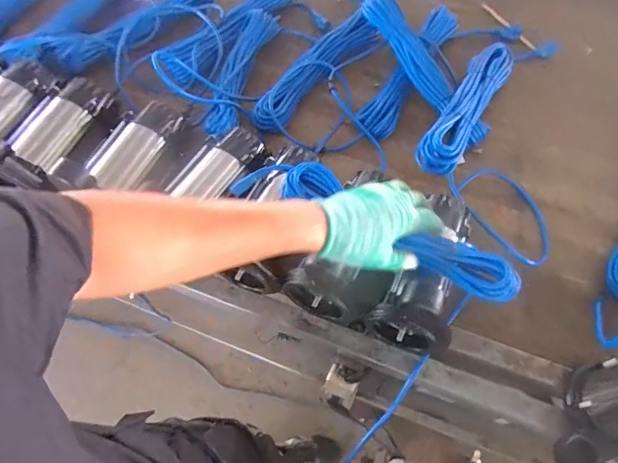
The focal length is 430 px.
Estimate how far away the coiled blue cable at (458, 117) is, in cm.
76.0
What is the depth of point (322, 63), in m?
0.83
